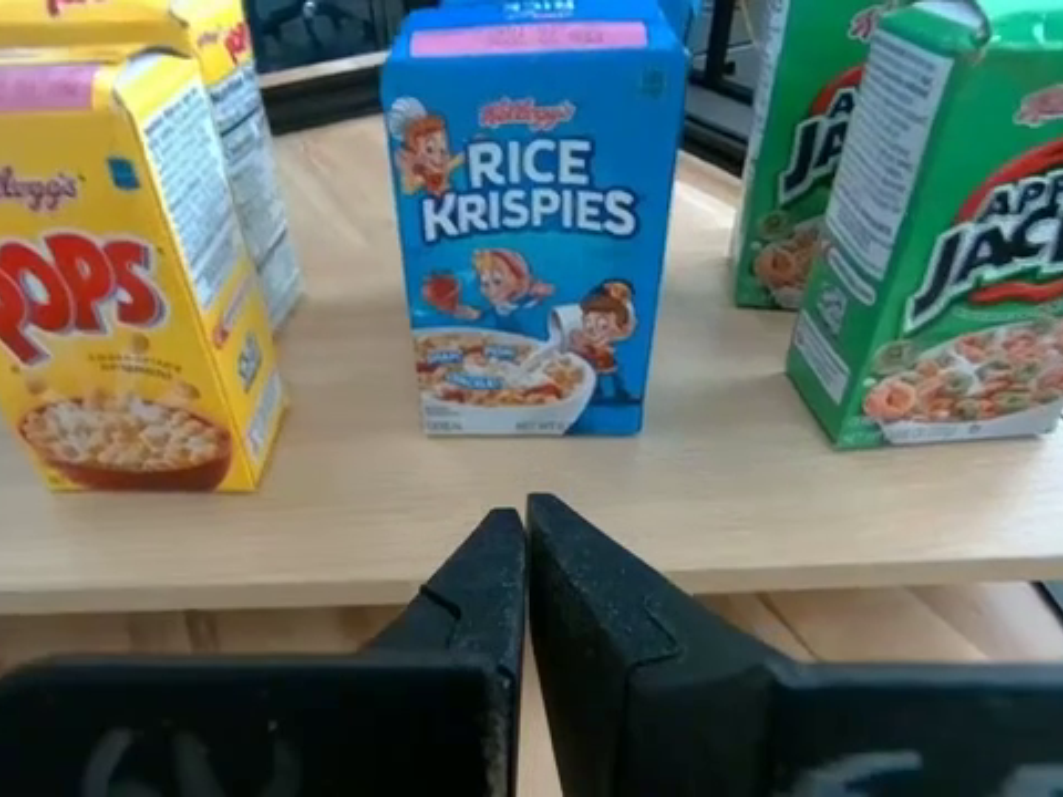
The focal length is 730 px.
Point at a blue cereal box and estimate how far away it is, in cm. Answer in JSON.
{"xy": [530, 89], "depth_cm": 16.2}
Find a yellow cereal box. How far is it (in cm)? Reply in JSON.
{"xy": [34, 156], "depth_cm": 16.4}
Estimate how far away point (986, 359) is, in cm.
20.2
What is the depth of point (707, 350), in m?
0.274
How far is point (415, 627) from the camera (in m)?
0.066
